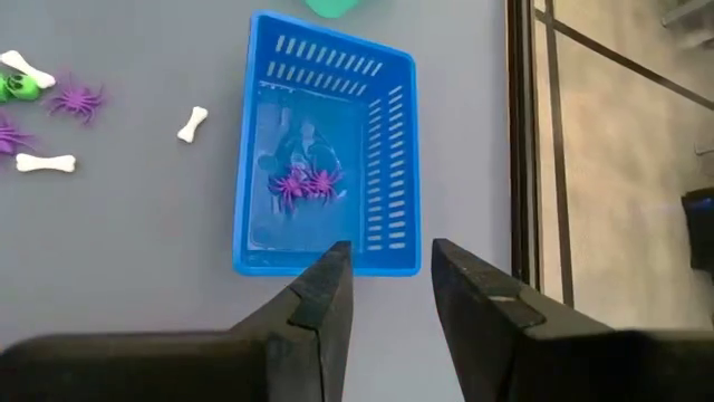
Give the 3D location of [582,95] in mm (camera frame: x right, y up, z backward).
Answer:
(1199, 547, -1903)

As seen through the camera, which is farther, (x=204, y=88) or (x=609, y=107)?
(x=609, y=107)

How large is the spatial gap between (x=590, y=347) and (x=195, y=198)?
227 millimetres

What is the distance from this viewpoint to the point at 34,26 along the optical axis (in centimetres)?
20.9

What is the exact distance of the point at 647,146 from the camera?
2075mm

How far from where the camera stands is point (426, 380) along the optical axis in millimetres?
275

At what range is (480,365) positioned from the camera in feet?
0.244

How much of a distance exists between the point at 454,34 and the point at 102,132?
0.314m

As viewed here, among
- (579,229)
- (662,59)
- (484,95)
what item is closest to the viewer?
(484,95)

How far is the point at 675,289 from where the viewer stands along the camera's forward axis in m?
1.916

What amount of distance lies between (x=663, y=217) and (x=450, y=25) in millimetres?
2327

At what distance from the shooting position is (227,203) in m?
0.237

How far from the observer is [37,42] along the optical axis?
8.20 inches

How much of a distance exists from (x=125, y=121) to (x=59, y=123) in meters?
0.032

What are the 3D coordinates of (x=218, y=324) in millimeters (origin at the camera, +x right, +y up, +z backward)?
(-84, -76, -222)

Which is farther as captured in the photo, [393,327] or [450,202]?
[450,202]

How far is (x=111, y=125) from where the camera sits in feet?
0.710

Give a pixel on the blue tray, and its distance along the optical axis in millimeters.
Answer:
(389, 145), 262 millimeters
